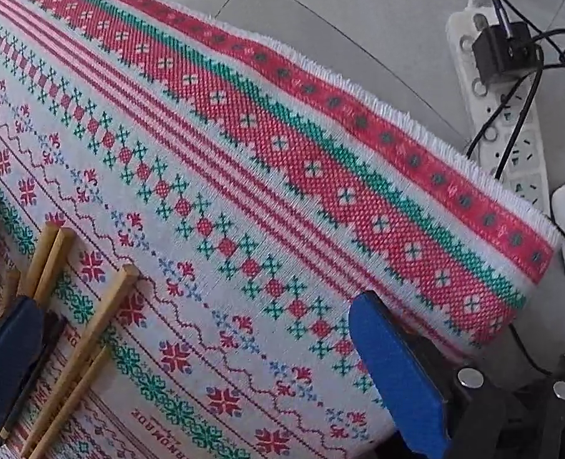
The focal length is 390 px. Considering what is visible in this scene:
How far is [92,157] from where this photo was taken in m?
0.151

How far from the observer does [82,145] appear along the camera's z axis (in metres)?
0.151

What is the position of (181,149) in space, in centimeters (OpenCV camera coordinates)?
(-3.7, -2.9, 13.7)

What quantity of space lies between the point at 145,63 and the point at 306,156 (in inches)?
3.02

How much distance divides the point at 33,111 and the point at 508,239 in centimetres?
21.7

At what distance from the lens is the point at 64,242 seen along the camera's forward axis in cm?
16.0

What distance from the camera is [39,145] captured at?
6.30 inches

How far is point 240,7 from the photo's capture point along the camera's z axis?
0.379 m

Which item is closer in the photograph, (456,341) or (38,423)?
(456,341)

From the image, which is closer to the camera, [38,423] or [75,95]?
[75,95]

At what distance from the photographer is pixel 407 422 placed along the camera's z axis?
3.28 inches

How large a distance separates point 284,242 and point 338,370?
5.2cm

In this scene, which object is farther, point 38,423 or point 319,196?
point 38,423

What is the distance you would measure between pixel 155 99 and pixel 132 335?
0.344ft

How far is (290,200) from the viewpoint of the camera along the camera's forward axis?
0.430ft

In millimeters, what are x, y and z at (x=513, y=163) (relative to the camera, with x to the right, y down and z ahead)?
(222, -54, 314)

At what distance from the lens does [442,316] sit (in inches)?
4.85
